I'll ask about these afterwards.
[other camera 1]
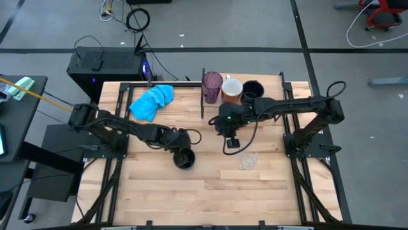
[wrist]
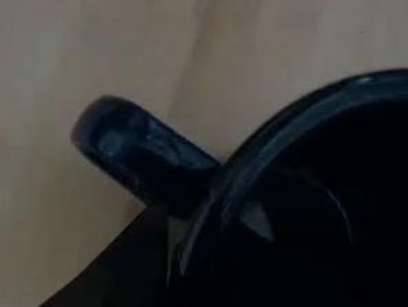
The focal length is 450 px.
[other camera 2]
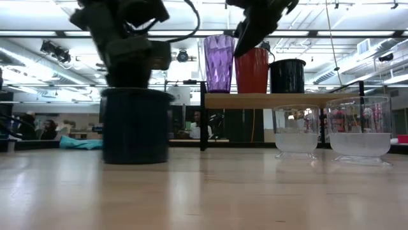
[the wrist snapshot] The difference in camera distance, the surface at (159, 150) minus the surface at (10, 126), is -5.0 cm.
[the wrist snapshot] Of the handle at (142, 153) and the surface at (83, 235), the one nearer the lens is the handle at (142, 153).
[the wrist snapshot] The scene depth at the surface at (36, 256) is 14.9 cm.
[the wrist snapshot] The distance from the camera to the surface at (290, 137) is 8.5 cm.
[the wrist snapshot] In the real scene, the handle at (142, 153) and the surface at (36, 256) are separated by 7.5 cm, point to point.
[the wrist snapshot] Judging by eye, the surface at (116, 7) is 16.6 cm from the camera.
